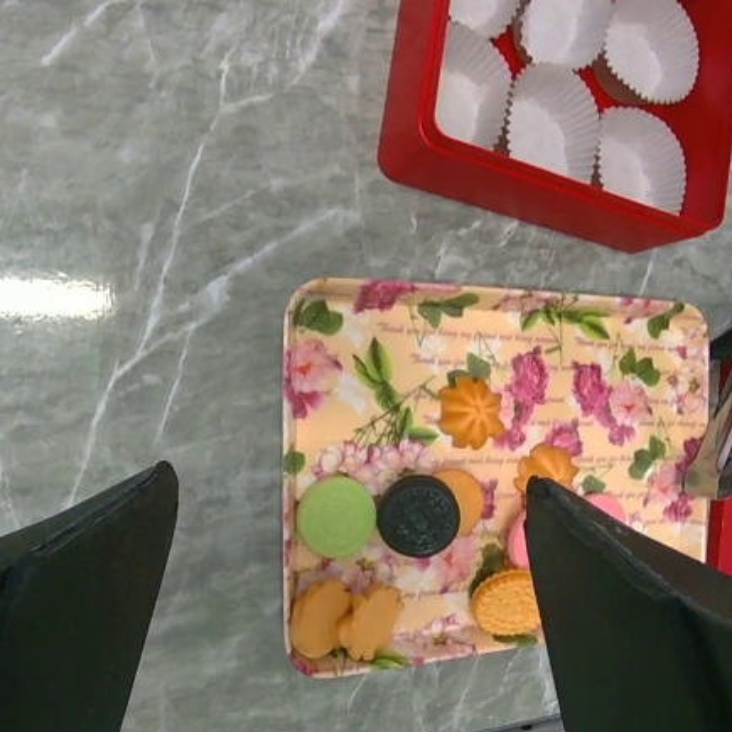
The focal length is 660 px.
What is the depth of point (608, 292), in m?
0.435
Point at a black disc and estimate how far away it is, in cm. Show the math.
Position in the image: (417, 506)
Edge pixels: (378, 516), (459, 516)
Apparent span = 459 - 378 = 81 px
Real span ~ 4.5 cm
Distance from the camera = focal length * real span / apparent span = 660 * 4.5 / 81 = 36.7 cm
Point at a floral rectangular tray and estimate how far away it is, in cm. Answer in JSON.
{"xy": [601, 378], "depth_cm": 42.8}
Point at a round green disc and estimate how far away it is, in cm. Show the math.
Position in the image: (338, 513)
Edge pixels: (336, 476), (336, 557)
Apparent span = 557 - 476 = 81 px
Real span ~ 4.4 cm
Distance from the camera = focal length * real span / apparent span = 660 * 4.4 / 81 = 35.9 cm
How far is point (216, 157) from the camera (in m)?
0.338
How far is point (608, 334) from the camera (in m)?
0.431
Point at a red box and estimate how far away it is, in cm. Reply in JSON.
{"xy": [417, 156], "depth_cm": 33.7}
